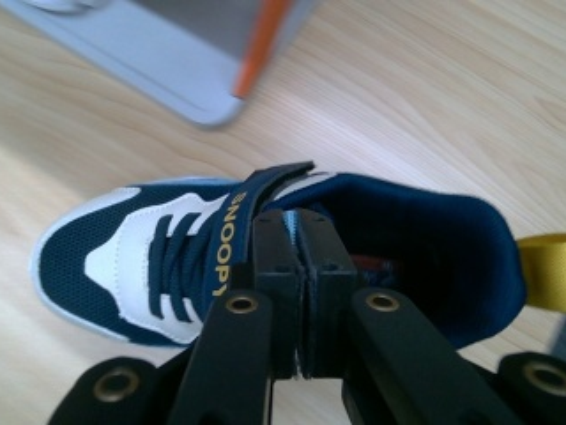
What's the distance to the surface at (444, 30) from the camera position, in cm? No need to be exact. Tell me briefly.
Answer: The camera is 30 cm from the surface at (444, 30).
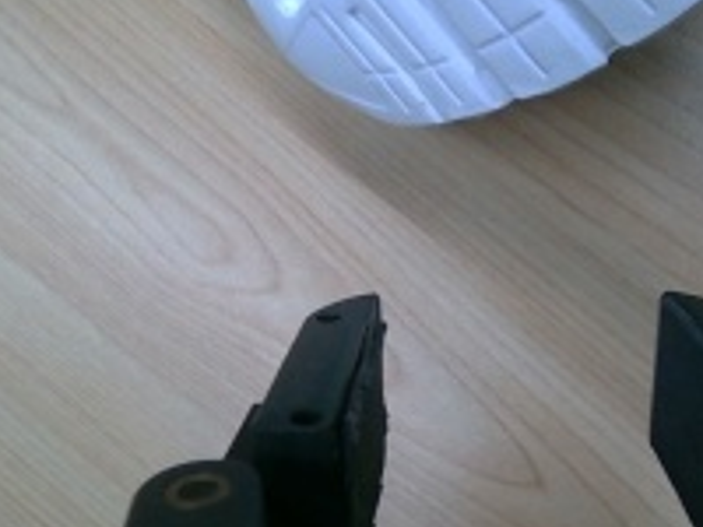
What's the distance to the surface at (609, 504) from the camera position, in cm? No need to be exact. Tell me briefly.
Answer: The camera is 16 cm from the surface at (609, 504).
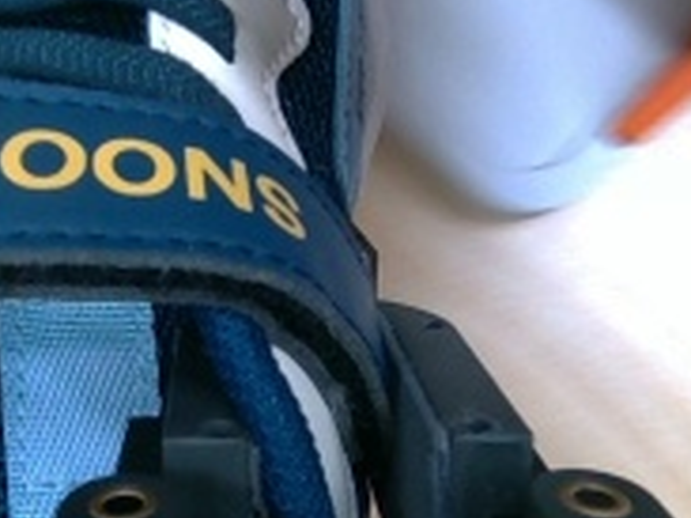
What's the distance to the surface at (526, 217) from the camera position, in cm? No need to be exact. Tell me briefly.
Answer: The camera is 21 cm from the surface at (526, 217).
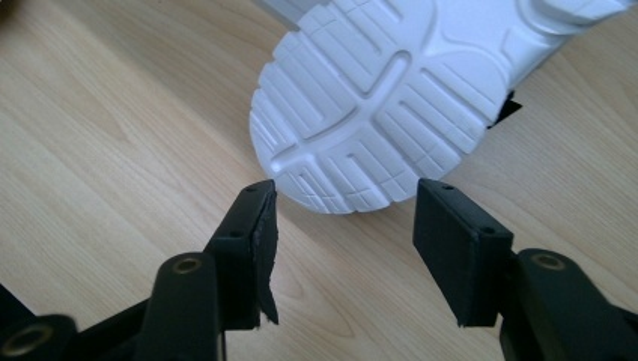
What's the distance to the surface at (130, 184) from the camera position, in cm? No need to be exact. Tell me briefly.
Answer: The camera is 21 cm from the surface at (130, 184).
